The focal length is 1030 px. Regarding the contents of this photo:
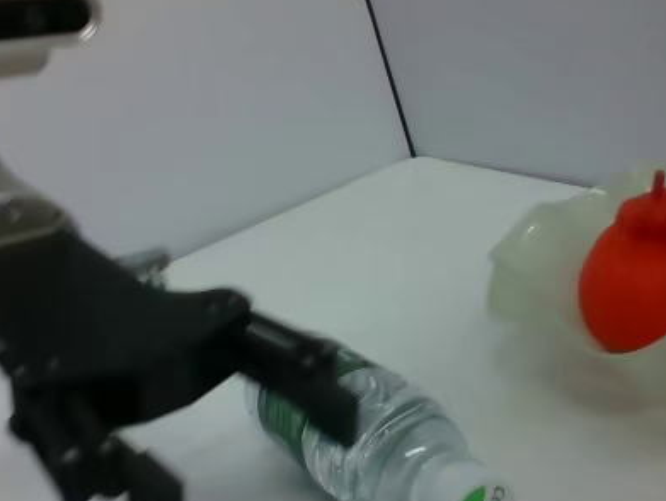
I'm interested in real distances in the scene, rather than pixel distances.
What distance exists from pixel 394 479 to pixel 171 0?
553mm

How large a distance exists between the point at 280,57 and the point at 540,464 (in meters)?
0.534

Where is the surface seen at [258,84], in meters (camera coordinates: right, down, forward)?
(-0.064, -0.141, 0.889)

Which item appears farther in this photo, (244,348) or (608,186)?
(608,186)

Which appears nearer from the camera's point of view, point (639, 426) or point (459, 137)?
point (639, 426)

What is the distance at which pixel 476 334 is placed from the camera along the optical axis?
0.582 metres

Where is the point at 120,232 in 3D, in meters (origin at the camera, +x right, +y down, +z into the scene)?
(-0.179, -0.015, 0.873)

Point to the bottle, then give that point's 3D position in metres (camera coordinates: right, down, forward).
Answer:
(372,449), at (0.016, 0.080, 0.412)

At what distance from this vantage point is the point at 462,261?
27.25 inches

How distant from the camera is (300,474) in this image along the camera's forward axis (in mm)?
498

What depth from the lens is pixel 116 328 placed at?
1.123 feet

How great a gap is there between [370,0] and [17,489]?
524mm

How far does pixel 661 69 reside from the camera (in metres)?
0.629

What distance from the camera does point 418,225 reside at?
0.784 meters

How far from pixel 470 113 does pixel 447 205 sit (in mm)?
87

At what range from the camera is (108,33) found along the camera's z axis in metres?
0.831

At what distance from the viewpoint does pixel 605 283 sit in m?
0.493
